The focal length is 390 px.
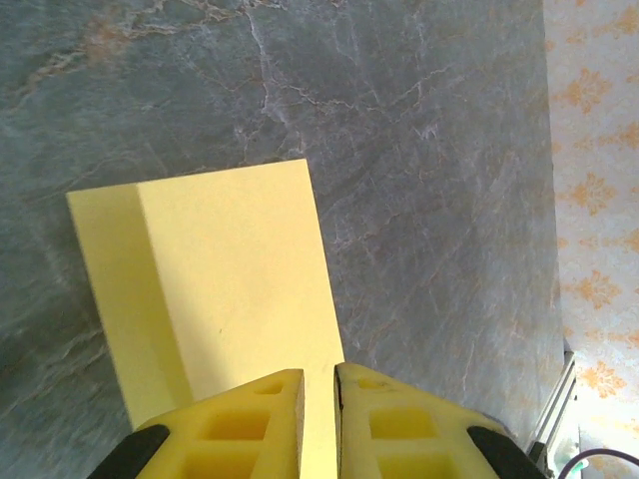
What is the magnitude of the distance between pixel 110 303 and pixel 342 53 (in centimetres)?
16.1

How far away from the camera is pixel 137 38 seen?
125mm

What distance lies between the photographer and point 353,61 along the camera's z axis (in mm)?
207

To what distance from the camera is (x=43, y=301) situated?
106 mm

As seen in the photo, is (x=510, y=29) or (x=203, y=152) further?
(x=510, y=29)

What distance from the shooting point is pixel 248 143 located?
15.6 cm

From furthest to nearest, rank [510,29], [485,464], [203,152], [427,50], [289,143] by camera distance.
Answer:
[510,29], [427,50], [289,143], [203,152], [485,464]

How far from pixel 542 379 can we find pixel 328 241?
1.409ft

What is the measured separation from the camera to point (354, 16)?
0.208m

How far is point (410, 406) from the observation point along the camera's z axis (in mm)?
67

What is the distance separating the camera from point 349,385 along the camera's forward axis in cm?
7.6

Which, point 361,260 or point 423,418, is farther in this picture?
point 361,260

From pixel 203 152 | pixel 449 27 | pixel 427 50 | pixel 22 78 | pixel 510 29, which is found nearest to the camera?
pixel 22 78

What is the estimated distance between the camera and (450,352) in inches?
11.36

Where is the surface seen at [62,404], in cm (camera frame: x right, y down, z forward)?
(-7.0, 4.6, 10.8)

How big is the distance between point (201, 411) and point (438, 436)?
0.131 feet

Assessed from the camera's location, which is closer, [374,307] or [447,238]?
[374,307]

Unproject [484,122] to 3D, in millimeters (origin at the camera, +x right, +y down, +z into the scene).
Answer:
(150, -104, 345)

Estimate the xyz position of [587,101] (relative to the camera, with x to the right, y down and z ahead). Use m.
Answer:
(0.374, -0.191, 0.533)

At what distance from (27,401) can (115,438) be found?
0.092 ft

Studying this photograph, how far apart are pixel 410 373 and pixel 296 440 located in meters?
0.203

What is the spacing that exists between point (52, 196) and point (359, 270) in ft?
0.469

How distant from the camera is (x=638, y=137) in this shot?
507 mm
